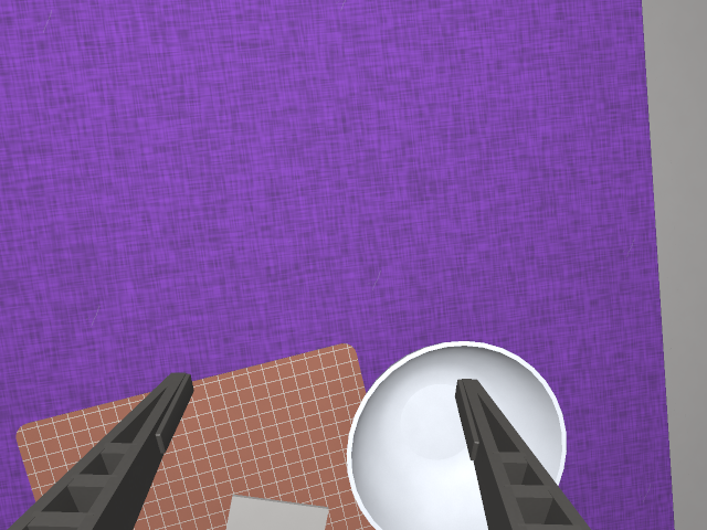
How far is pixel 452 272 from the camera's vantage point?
33.2 centimetres

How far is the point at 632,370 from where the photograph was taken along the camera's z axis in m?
0.35

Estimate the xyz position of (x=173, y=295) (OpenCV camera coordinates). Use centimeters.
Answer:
(-12.8, 2.2, 31.4)

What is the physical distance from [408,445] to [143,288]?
225 mm

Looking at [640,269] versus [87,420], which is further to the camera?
[640,269]

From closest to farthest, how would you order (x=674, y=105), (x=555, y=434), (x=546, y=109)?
(x=555, y=434)
(x=546, y=109)
(x=674, y=105)

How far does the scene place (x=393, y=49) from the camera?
12.48 inches

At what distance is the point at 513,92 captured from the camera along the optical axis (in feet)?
1.07

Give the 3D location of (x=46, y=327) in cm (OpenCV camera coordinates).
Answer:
(-21.3, 4.3, 30.8)

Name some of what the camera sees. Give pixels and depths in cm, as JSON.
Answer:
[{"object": "bowl", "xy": [426, 438], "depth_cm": 33.3}]

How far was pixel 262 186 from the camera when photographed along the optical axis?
1.034ft

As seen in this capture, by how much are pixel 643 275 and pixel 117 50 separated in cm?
41.9

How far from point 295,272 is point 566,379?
0.23 m

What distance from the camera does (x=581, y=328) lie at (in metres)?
0.34

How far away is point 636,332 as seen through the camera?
349 mm

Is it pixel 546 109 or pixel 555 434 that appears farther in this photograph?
pixel 546 109

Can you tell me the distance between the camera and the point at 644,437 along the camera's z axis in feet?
1.17

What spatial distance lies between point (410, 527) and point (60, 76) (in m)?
0.39
